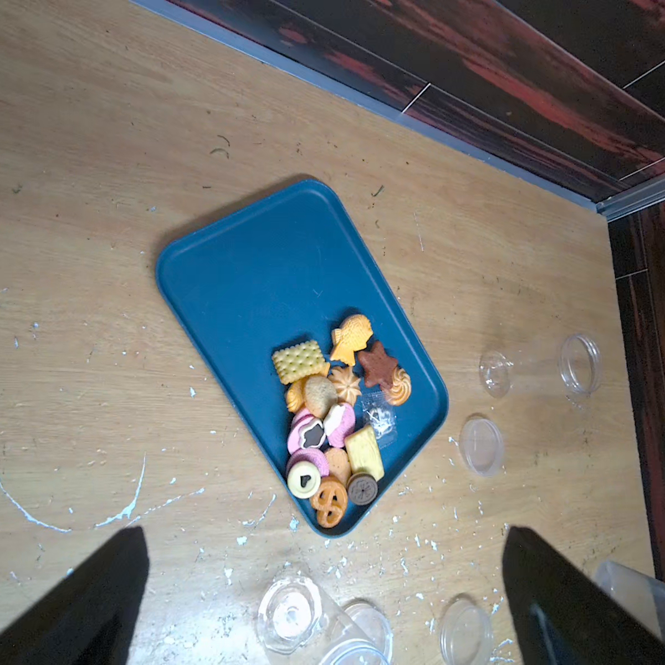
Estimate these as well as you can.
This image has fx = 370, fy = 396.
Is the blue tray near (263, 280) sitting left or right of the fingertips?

Left

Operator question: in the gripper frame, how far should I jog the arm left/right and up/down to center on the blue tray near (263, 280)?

5.6 cm to the left / 3.5 cm down

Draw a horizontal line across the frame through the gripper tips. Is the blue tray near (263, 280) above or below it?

Above

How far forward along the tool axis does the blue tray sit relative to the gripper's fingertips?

29.9 cm

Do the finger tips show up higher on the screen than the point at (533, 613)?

Yes

